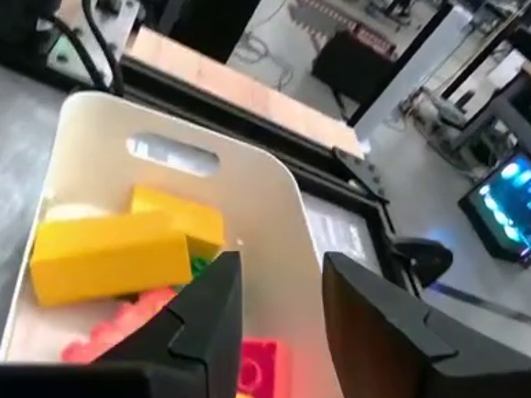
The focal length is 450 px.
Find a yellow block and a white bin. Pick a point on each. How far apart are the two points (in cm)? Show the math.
Yellow block: at (103, 257), depth ≈ 21.9 cm
White bin: at (93, 172), depth ≈ 26.3 cm
Gap in the image plane ≈ 4.8 cm
Depth gap = 26.3 − 21.9 = 4.4 cm
Straight-line distance = √(gap in the image plane² + depth gap²) = √(4.8² + 4.4²) = 6.5 cm
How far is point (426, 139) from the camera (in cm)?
356.1
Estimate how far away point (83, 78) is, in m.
0.36
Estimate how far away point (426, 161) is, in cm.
320.5
